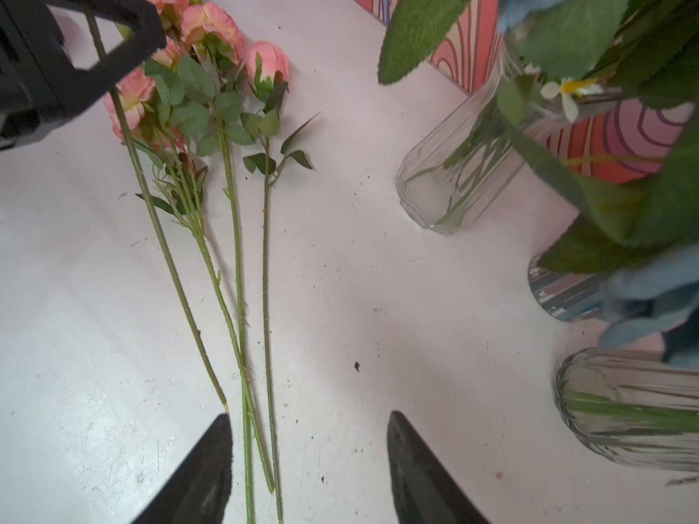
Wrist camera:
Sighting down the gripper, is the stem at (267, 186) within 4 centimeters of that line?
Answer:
no
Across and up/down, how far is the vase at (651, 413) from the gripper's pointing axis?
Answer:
28 centimeters right, 13 centimeters down
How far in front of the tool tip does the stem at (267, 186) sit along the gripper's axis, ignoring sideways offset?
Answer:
28 centimeters
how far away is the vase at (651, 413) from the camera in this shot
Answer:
25 centimeters
